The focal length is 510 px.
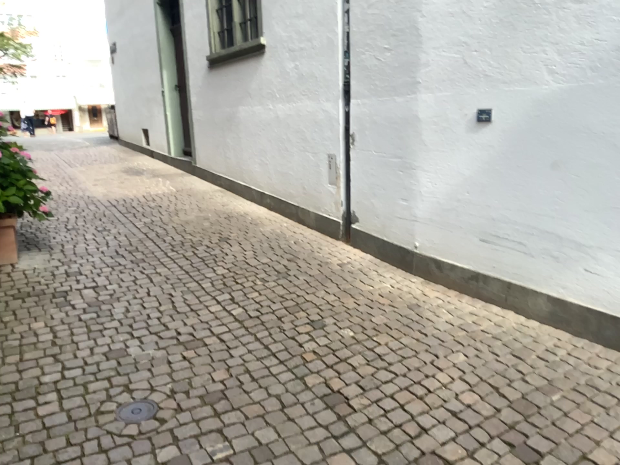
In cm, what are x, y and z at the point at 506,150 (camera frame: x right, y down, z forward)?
(124, -51, 312)

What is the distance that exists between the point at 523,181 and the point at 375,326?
1.26m

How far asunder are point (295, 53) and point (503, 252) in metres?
2.87

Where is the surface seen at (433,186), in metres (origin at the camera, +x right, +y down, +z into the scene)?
(0.93, -0.33, 3.66)

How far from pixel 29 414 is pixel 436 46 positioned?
10.6 ft

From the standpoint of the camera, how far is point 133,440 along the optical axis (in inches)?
85.1

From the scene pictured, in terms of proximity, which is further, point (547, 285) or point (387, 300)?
point (387, 300)

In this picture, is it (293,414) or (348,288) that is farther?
(348,288)

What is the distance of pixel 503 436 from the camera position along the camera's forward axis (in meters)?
2.17

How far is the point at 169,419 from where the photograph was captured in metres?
2.32

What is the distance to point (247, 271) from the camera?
13.6ft

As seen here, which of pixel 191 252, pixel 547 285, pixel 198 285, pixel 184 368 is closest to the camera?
pixel 184 368

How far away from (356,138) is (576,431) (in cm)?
288

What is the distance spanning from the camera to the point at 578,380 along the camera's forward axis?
8.20 ft

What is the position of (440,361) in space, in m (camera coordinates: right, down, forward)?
(0.74, 0.69, 2.74)

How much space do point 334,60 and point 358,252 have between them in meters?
1.72

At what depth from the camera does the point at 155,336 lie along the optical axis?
310 cm

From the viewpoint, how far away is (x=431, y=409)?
93.3 inches

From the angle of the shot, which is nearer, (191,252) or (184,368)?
(184,368)

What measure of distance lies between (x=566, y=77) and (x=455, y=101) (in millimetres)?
759

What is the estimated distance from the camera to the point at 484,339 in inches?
115

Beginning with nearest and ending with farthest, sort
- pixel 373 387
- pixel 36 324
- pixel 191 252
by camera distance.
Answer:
pixel 373 387
pixel 36 324
pixel 191 252

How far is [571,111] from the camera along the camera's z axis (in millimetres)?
2748
